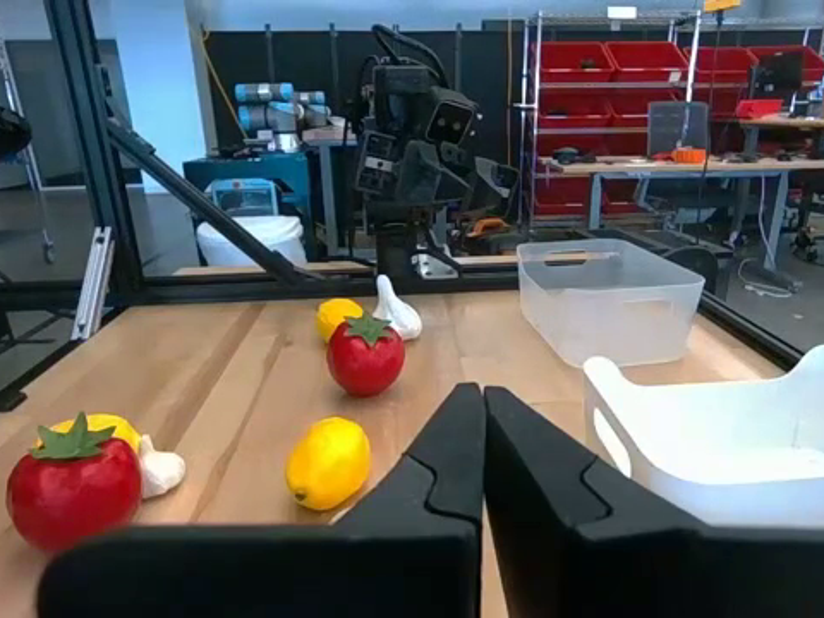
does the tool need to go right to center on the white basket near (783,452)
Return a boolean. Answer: true
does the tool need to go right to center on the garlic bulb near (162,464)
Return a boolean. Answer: false
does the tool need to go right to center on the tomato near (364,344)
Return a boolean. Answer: false
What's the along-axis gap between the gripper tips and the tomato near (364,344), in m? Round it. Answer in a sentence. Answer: The forward distance from the fingertips along the gripper's pointing direction to the tomato near (364,344) is 0.33 meters.
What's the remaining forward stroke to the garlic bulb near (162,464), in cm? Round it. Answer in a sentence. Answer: Counting only the direction the gripper points, the garlic bulb near (162,464) is ahead of the jaw tips by 21 centimeters.
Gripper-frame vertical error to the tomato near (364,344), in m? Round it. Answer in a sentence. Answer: For the arm to point straight at the tomato near (364,344), its up/down shift in the gripper's frame is 0.14 meters down.
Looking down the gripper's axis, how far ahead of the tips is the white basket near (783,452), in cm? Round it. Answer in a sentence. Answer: Looking down the gripper's axis, the fingertips are behind the white basket near (783,452) by 23 centimeters.
